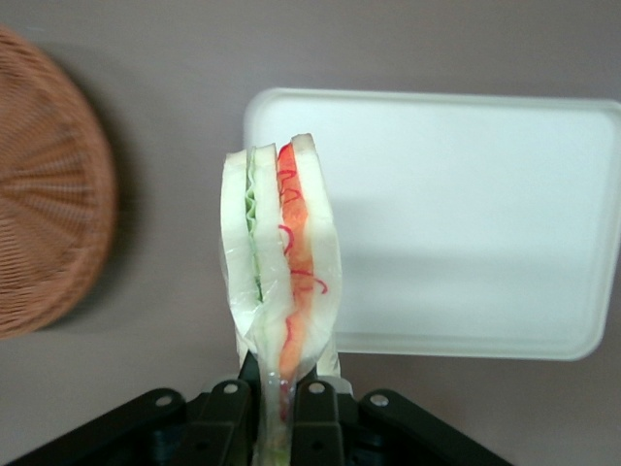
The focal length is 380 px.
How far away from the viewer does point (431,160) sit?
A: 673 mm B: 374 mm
B: 374 mm
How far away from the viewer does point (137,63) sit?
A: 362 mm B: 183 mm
A: 362 mm
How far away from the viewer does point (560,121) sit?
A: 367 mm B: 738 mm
A: 367 mm
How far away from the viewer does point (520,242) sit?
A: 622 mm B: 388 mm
B: 388 mm
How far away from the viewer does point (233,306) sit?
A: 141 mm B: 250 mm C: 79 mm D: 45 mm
A: 141 mm
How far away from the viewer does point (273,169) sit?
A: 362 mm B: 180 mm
B: 180 mm
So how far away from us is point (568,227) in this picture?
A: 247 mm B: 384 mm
B: 384 mm
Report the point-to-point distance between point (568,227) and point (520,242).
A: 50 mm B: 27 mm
A: 50 mm
